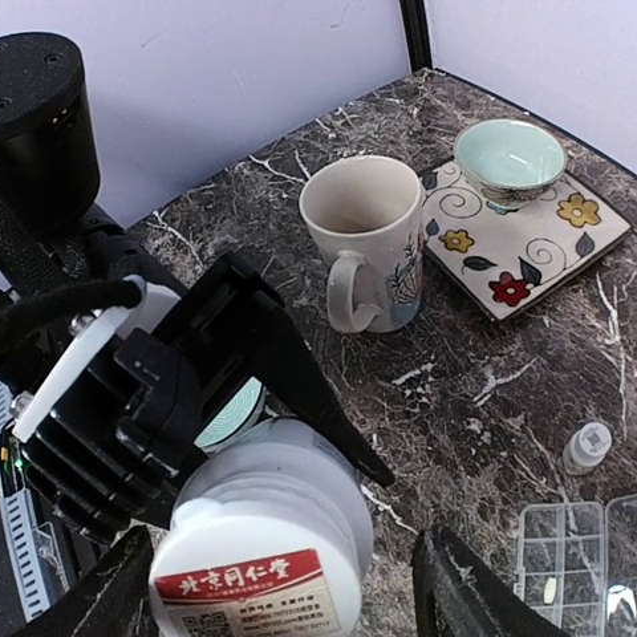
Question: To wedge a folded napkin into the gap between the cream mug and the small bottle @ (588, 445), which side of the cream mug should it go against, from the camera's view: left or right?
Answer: Right

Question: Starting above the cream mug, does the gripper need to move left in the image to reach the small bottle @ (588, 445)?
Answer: No

